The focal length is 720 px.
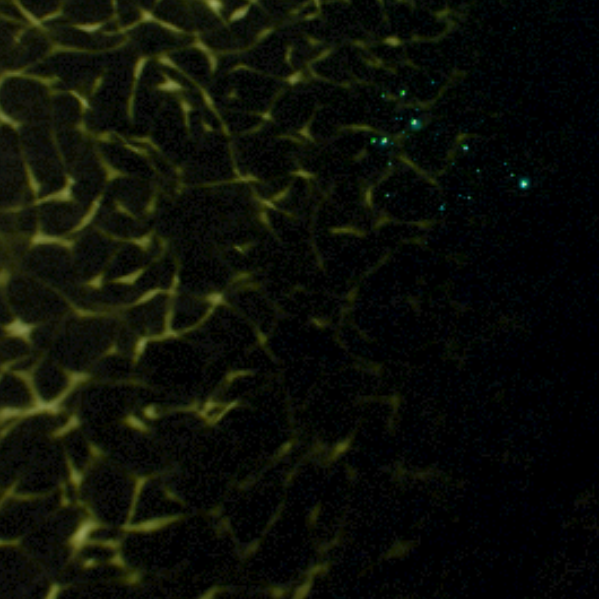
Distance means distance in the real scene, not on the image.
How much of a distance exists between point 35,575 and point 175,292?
8.25ft

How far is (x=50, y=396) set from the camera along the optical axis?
22.9 ft

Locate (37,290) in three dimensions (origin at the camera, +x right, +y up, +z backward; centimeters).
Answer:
(-226, 15, -712)

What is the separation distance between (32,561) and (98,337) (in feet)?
6.03

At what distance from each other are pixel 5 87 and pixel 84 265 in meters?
1.85

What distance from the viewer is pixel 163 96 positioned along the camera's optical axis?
775 centimetres

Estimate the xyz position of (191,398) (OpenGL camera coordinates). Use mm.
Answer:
(-930, -860, -7236)

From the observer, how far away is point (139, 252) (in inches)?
289

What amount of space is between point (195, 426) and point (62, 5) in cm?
439

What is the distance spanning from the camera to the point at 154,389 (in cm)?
720

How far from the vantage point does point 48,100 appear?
24.0 ft

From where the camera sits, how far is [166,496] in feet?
22.6

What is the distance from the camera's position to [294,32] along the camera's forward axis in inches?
334

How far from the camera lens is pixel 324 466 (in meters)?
7.16

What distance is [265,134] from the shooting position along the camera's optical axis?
8082 millimetres

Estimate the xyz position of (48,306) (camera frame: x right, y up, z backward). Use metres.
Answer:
(-2.16, 0.01, -7.12)

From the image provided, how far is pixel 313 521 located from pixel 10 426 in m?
2.71
